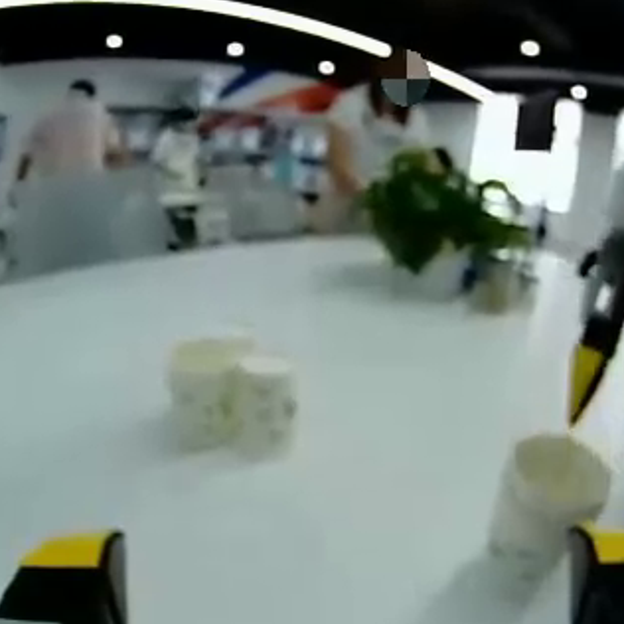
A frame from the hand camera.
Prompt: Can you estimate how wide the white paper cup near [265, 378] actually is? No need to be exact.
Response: 54 millimeters

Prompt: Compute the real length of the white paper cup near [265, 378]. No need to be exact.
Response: 89 millimeters

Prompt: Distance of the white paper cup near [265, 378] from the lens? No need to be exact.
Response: 345 millimeters

